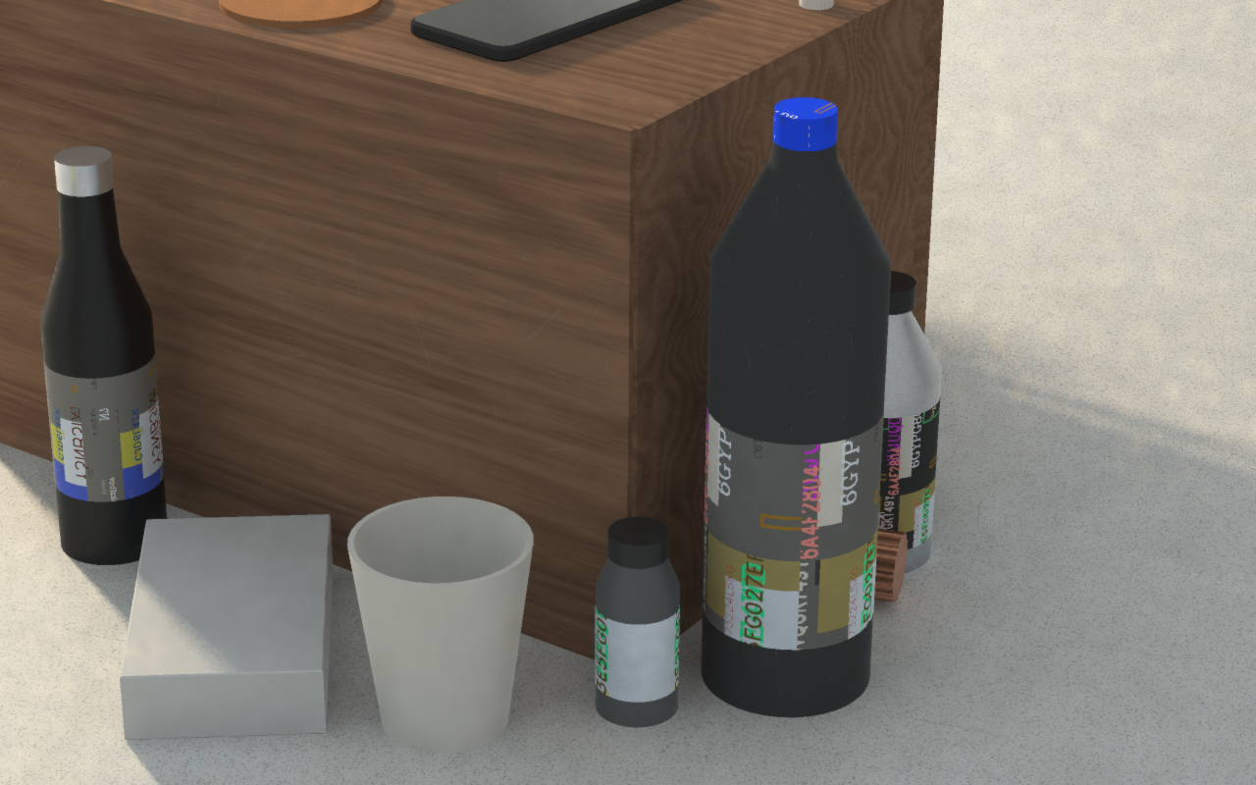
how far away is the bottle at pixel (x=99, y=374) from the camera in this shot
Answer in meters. 1.51 m
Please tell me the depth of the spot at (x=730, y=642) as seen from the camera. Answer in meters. 1.42 m
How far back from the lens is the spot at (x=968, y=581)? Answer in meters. 1.55 m
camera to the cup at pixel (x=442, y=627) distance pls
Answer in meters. 1.35 m
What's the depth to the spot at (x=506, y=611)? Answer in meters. 1.37 m
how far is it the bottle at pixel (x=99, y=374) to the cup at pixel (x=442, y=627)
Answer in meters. 0.28 m
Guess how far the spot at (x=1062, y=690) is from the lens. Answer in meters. 1.45 m
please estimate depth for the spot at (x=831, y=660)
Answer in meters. 1.42 m
